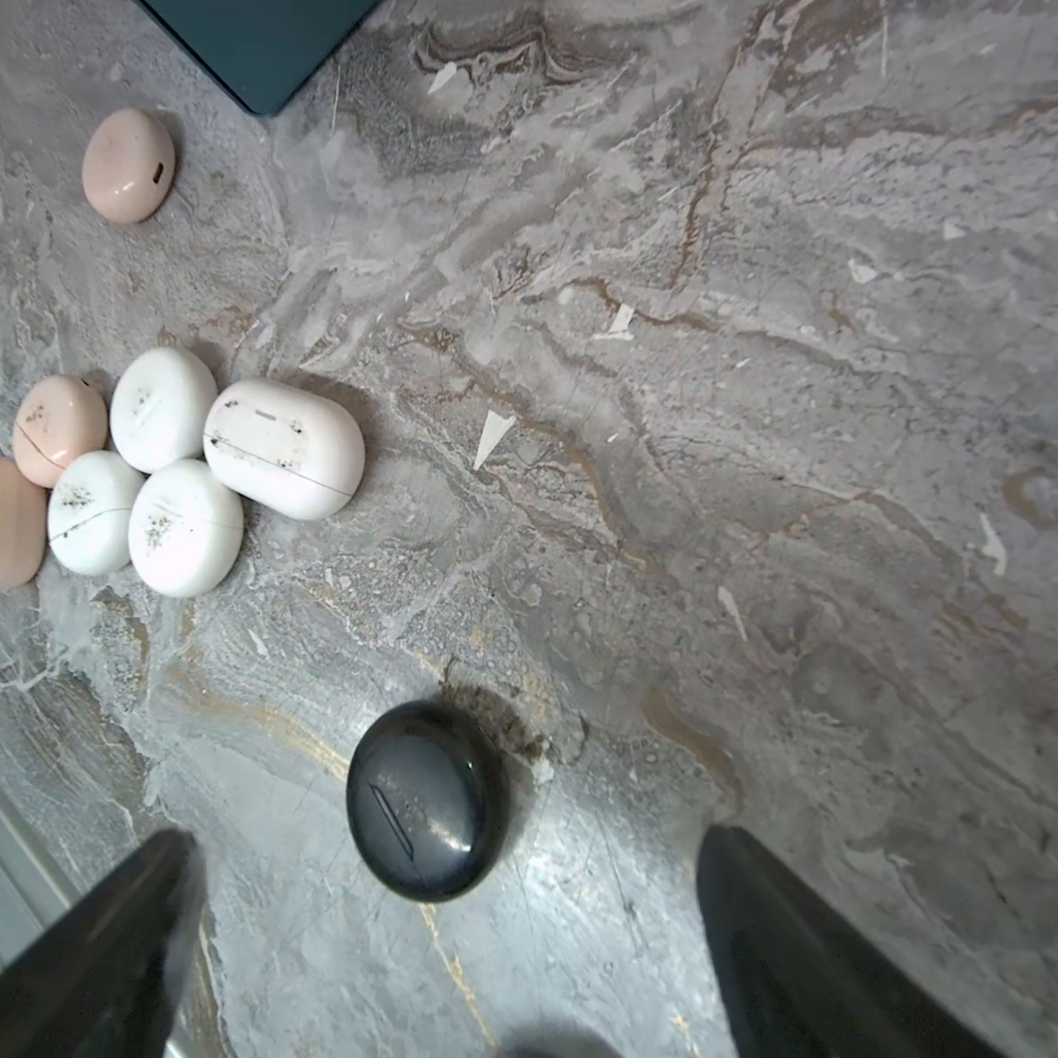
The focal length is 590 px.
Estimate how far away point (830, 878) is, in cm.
13.5
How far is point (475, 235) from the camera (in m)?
0.202
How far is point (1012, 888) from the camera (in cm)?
12.1
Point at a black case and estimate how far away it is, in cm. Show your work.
Position in the image: (427, 800)
Edges: (347, 818), (507, 785)
Size in pixels = sqrt((507 - 347)**2 + (818 - 785)**2) = 163 px
Real size ~ 4.7 cm
Depth = focal length * real size / size in pixels = 590 * 4.7 / 163 = 17.0 cm
